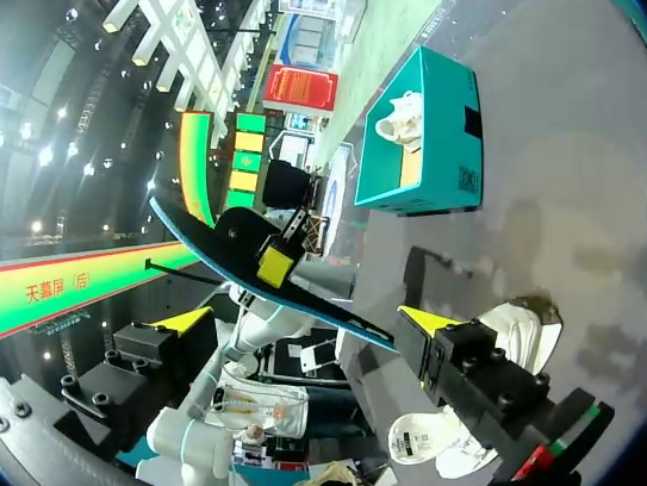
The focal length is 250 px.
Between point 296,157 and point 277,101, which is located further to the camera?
point 296,157

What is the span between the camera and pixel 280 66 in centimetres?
624.3

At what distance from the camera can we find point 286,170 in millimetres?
6647

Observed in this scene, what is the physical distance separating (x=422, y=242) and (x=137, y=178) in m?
7.535

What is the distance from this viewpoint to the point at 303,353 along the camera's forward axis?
2.316 metres

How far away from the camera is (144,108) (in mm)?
4816

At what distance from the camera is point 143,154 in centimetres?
544.1

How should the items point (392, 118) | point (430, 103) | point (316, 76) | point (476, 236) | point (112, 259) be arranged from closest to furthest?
point (430, 103) → point (476, 236) → point (392, 118) → point (112, 259) → point (316, 76)

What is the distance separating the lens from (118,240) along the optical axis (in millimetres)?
5310

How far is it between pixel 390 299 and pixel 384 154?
0.434m

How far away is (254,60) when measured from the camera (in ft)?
22.343

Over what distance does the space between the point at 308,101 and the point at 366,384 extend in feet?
24.772

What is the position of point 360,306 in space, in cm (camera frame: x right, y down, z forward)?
(14.1, 24.3, 93.3)

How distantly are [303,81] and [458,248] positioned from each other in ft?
25.413

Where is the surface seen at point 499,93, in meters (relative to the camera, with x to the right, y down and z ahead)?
(0.330, -0.258, 0.314)

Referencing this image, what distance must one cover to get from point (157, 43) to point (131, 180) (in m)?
3.862

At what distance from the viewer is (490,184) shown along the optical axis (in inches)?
14.31

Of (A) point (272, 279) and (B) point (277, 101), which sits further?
(B) point (277, 101)

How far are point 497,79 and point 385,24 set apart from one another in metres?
4.196

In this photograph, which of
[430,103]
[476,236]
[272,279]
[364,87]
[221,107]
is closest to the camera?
[272,279]

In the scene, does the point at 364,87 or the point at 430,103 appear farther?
the point at 364,87

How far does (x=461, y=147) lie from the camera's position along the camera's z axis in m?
0.372

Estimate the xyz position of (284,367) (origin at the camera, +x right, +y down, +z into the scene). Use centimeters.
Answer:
(-34.1, 115.6, 211.0)
